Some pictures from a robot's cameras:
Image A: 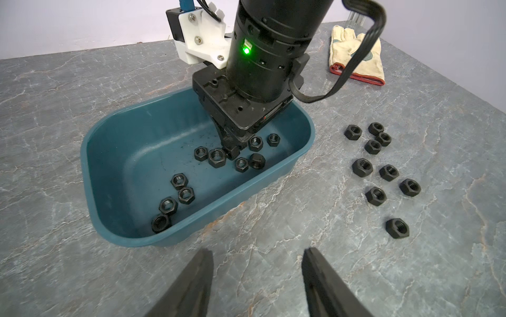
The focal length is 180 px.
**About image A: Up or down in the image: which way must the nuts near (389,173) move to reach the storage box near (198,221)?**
down

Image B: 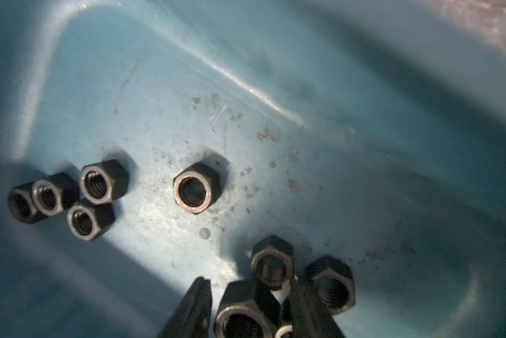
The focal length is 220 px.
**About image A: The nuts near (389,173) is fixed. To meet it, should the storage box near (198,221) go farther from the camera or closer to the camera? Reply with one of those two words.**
farther

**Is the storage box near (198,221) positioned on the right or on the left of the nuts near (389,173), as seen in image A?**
left

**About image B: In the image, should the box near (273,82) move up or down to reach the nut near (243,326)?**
down

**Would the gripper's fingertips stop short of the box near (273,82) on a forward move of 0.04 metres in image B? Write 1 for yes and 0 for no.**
0

